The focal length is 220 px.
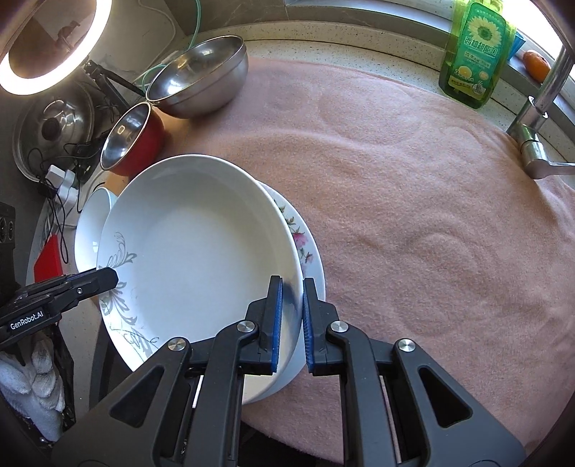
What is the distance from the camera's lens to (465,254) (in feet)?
0.478

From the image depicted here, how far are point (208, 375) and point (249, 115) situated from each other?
0.258 meters

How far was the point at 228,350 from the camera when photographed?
0.063 meters

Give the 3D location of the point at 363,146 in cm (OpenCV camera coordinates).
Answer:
(7.1, -7.8, 19.4)

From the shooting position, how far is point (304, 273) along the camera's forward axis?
0.150m

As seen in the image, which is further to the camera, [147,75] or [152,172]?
[147,75]

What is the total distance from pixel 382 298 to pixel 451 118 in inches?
8.74

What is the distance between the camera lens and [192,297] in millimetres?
148

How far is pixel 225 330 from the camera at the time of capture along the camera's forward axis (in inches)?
2.88

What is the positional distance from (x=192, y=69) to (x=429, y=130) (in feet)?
1.062

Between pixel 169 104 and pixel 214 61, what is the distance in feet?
0.344

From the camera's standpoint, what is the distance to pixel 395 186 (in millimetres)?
176

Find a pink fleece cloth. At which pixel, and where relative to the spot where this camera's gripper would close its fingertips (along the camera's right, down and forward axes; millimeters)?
(413, 200), offset (106, -59, 40)

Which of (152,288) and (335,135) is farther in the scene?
(335,135)

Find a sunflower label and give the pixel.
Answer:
(474, 54)

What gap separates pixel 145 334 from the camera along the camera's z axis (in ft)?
0.467

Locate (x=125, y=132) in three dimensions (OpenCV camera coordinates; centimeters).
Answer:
(-25.1, -14.6, 24.8)

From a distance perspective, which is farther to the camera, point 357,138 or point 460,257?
point 357,138

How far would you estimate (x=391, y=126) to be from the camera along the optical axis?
0.644 ft
